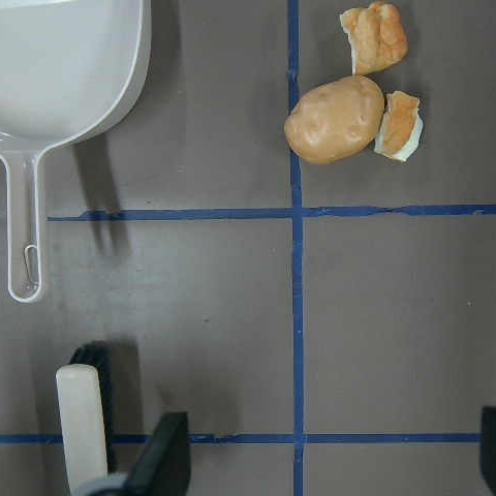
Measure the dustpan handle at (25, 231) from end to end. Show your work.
Physical span ≈ 12.8 cm
Edges: (22, 153), (29, 302)
Apparent span = √((29 − 22)² + (302 − 153)²) = 149 px
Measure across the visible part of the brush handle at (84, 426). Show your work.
Physical span ≈ 3.7 cm
Edges: (62, 429), (102, 424)
Apparent span = √((102 − 62)² + (429 − 424)²) = 40 px
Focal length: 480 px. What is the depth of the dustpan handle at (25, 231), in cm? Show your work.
Depth = focal length × physical span / apparent span = 480 × 12.8 / 149 = 41.2 cm
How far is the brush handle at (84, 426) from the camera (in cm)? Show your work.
Depth = focal length × physical span / apparent span = 480 × 3.7 / 40 = 44.4 cm
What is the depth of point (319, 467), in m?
0.513
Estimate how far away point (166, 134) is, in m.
0.468
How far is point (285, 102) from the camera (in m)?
0.461
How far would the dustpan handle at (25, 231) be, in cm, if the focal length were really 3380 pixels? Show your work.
Depth = focal length × physical span / apparent span = 3380 × 12.8 / 149 = 290.4 cm
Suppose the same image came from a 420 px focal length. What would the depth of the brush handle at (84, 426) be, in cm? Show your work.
Depth = focal length × physical span / apparent span = 420 × 3.7 / 40 = 38.9 cm
